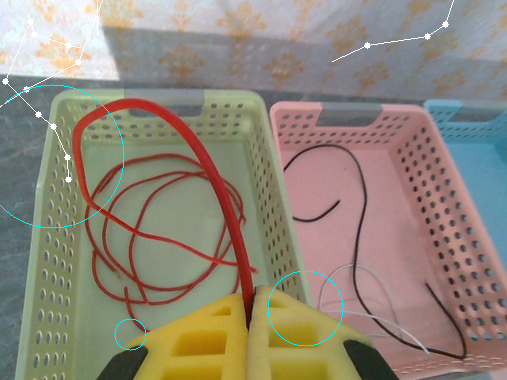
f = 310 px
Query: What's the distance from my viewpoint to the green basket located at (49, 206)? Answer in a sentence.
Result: Looking through the camera, the green basket located at (49, 206) is about 263 millimetres away.
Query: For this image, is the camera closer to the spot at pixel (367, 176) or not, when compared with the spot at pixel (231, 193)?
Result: No
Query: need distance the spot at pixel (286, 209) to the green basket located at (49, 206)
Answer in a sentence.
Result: The 3D distance between the spot at pixel (286, 209) and the green basket located at (49, 206) comes to 205 millimetres.
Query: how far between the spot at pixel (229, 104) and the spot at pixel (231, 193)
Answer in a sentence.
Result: Going straight from the spot at pixel (229, 104) to the spot at pixel (231, 193) covers 101 millimetres.
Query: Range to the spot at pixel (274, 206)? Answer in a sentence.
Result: The depth of the spot at pixel (274, 206) is 312 millimetres.
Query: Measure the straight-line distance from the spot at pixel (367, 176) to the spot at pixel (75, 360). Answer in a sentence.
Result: A string stretched from the spot at pixel (367, 176) to the spot at pixel (75, 360) would measure 387 millimetres.
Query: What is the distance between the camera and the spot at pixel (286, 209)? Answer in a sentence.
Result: The spot at pixel (286, 209) appears at a camera distance of 287 millimetres.
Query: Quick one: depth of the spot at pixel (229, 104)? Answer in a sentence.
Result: The distance between the lens and the spot at pixel (229, 104) is 345 millimetres.
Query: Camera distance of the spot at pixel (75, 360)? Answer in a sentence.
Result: The spot at pixel (75, 360) sits 270 millimetres from the camera.
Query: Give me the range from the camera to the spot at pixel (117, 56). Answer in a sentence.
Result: From where the picture was taken, the spot at pixel (117, 56) is about 392 millimetres away.
